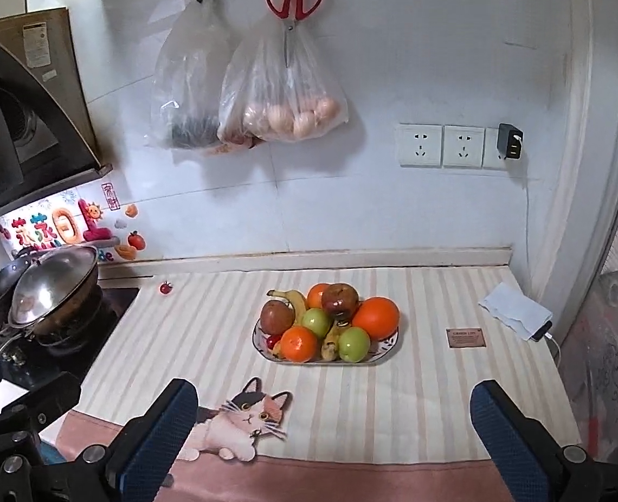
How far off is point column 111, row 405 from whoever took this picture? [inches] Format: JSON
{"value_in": 21.6}
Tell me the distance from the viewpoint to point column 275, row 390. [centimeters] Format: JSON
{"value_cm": 55.0}
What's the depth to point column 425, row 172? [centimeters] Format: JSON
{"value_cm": 66.6}
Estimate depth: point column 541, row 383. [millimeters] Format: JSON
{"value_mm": 459}
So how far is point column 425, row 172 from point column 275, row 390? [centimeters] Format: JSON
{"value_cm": 52.2}
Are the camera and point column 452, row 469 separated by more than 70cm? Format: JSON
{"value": false}
